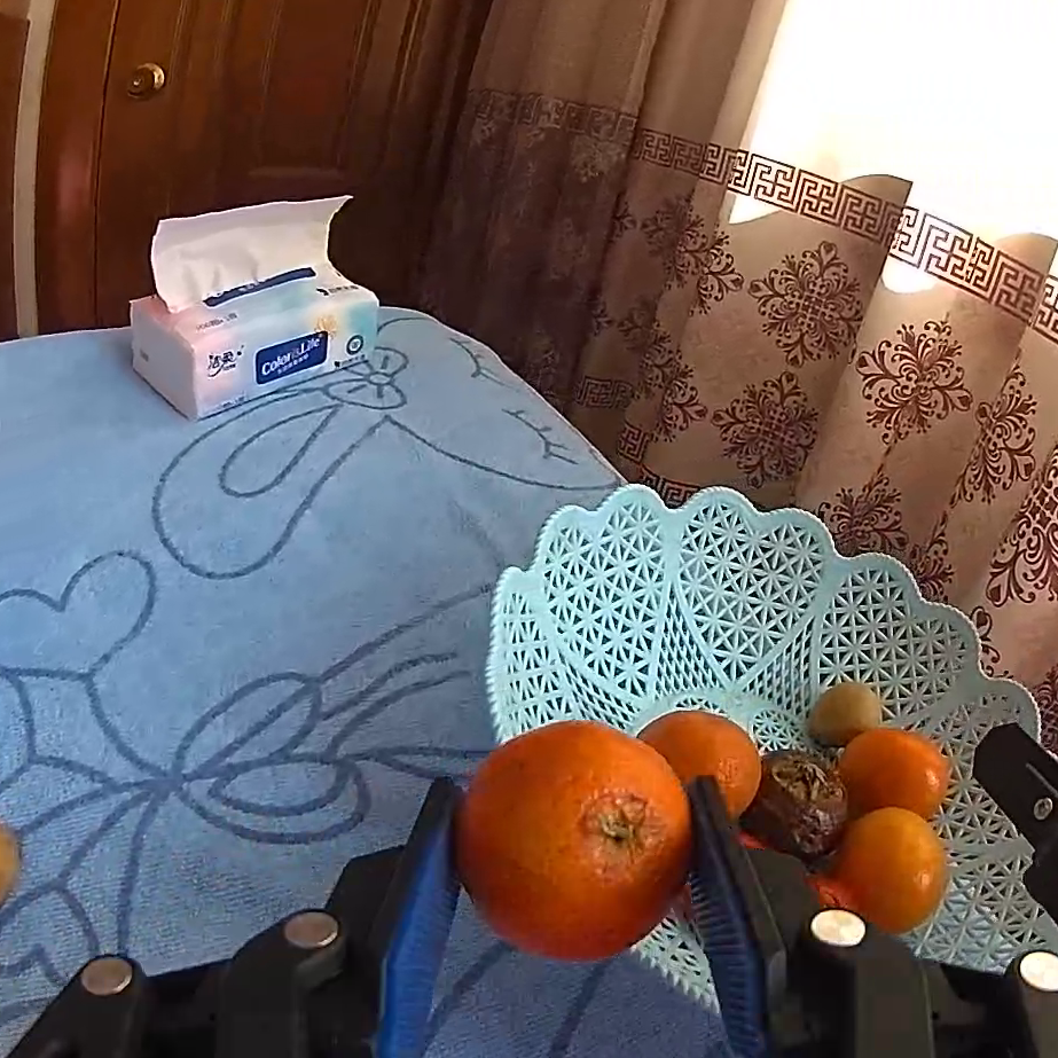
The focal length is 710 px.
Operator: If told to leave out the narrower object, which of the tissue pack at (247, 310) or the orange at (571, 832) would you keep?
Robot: The tissue pack.
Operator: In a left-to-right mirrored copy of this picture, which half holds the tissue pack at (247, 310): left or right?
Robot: Right.
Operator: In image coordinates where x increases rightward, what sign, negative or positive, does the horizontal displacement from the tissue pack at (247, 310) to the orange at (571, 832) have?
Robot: Positive.
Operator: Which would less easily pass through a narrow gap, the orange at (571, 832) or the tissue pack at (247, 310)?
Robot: The tissue pack.
